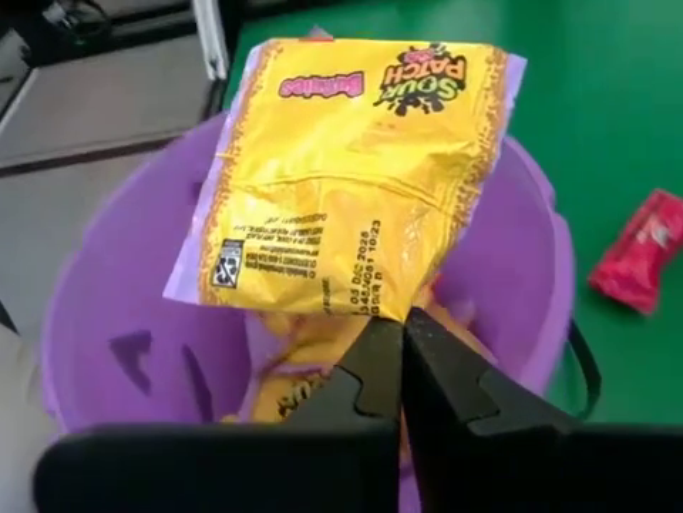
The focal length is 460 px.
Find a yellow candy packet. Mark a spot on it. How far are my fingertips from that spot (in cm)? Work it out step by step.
Where the fingertips would meet: pixel (398, 332), depth ≈ 10.9 cm
Yellow candy packet: pixel (353, 170), depth ≈ 10.7 cm
Forward = object depth - fingertip depth = 10.7 - 10.9 = -0.2 cm
Right of the fingertips ≈ -1.1 cm
Down from the fingertips ≈ -3.8 cm
Distance = √(forward² + right² + down²) = √((-0.2)² + (-1.1)² + (-3.8)²) = 4.0 cm
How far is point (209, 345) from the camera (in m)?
0.219
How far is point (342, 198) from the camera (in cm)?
10.6
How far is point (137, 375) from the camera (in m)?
0.181
